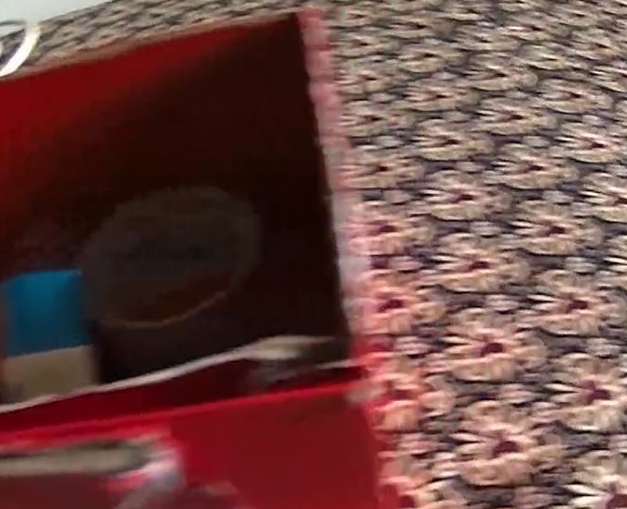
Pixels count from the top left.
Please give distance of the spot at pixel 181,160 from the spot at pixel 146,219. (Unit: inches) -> Approximately 1.4 in.
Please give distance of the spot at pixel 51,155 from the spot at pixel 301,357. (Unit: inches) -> Approximately 8.5 in.
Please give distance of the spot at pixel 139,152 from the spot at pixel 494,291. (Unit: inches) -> Approximately 7.2 in.
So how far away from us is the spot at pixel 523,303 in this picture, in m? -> The spot at pixel 523,303 sits about 0.315 m away.
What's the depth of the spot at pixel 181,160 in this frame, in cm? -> It's about 32.7 cm away.
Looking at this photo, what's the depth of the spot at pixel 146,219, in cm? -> Around 31.2 cm.
